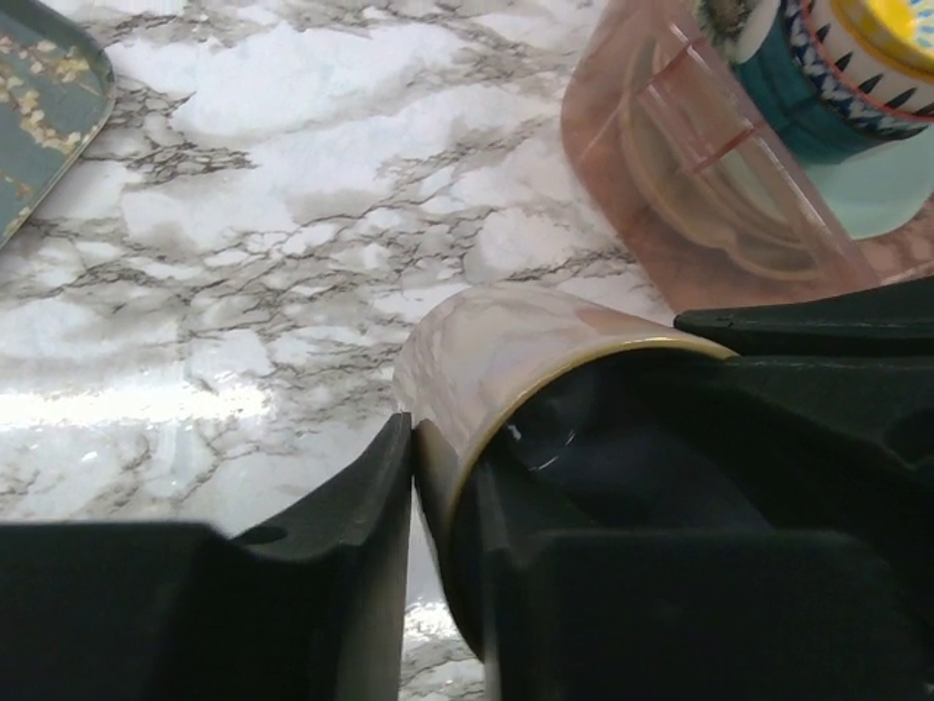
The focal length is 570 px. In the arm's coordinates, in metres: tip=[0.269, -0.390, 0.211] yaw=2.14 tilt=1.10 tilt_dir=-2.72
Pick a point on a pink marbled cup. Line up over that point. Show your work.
Pink marbled cup: pixel (496, 343)
Where the gripper would land: (446, 429)
Offset right in the picture: about 0.007 m
Offset up in the picture: about 0.018 m
Picture right, in the arm's axes = (cos(yaw), sin(yaw)) = (cos(2.14), sin(2.14)) = (-0.539, 0.842)
Picture up, in the arm's axes = (-sin(yaw), cos(yaw)) = (-0.842, -0.539)
Move = offset right * picture right + offset up * picture up = 0.007 * (-0.539, 0.842) + 0.018 * (-0.842, -0.539) = (-0.019, -0.004) m
Goal = tip + move = (0.269, -0.390) + (-0.019, -0.004) = (0.250, -0.394) m
Distance to move = sqrt((-0.019)^2 + (-0.004)^2) = 0.019 m
Already lined up (within 0.02 m)? 0.019 < 0.02, so yes
